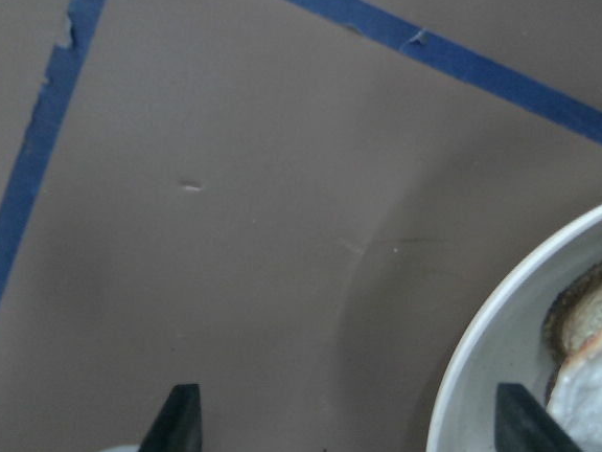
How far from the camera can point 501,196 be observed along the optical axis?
0.560ft

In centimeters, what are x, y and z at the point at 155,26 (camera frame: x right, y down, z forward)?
(-4.5, -6.2, 15.0)

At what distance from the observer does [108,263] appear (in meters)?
0.167

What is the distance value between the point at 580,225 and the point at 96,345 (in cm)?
16.8

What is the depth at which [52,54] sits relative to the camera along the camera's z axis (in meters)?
0.151

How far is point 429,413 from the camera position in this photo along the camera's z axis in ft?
0.619

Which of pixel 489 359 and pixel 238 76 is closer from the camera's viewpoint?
pixel 238 76

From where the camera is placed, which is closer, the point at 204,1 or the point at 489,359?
the point at 204,1

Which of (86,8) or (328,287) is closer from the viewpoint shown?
(86,8)

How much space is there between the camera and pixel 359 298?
6.95 inches

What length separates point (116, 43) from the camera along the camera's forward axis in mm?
151

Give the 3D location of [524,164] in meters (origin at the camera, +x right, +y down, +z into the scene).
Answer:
(0.078, -0.021, 0.168)

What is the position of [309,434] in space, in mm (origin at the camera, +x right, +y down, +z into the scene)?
(3, 81, 189)

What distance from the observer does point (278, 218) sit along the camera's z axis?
16.8 cm

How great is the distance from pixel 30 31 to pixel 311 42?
87 mm

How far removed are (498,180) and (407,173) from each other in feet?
0.108

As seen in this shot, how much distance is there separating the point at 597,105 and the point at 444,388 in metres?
0.112

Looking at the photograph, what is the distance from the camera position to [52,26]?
5.85 inches

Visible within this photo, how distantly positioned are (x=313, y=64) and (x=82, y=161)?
82 mm

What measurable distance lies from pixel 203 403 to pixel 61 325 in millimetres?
58

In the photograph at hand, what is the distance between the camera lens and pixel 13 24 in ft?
0.485
